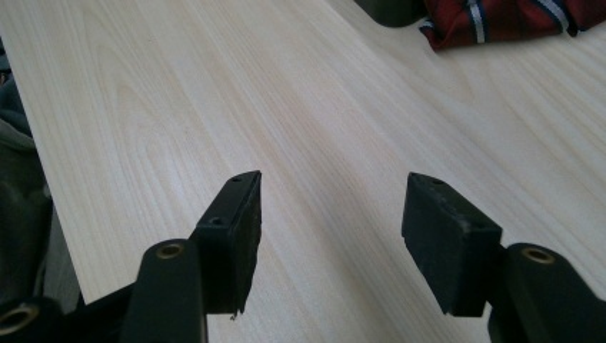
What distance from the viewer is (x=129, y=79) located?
0.690ft

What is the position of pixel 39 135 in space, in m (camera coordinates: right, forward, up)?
(-0.179, 0.210, 0.026)

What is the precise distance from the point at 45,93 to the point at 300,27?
0.19m

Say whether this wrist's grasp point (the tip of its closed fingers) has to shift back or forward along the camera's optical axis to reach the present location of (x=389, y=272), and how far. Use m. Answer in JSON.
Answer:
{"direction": "forward", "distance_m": 0.038}

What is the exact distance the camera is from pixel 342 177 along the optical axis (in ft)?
0.55

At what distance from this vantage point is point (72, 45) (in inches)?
9.01

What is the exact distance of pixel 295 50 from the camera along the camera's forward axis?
19.5cm

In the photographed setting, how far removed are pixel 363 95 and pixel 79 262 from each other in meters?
0.19

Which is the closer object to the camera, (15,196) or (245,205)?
(245,205)

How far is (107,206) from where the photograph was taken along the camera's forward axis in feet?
0.61

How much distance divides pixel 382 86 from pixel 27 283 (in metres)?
0.30

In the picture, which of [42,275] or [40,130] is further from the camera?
[42,275]

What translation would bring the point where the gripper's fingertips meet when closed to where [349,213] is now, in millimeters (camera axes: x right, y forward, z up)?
(16, 49, -13)

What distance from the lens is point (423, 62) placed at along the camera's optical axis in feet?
0.59

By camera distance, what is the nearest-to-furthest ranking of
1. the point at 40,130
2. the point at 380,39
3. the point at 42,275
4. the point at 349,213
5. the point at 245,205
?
the point at 245,205 < the point at 349,213 < the point at 380,39 < the point at 40,130 < the point at 42,275

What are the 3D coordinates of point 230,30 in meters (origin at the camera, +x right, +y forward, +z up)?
(-0.048, 0.207, 0.095)

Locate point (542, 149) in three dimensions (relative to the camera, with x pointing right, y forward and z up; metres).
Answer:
(0.121, 0.155, 0.012)

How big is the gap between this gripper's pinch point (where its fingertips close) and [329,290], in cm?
6.4

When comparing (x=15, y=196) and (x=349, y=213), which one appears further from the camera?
(x=15, y=196)

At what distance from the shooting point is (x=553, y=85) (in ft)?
0.54

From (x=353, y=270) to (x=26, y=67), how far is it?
0.28m

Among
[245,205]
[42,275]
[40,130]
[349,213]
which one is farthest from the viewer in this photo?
[42,275]

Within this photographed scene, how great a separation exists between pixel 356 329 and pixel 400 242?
46 millimetres

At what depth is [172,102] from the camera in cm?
19.9

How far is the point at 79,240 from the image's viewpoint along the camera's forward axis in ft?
0.60

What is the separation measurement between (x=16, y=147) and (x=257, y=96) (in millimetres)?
252

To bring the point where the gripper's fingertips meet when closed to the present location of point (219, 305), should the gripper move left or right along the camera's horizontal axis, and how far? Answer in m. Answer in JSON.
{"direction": "left", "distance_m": 0.029}
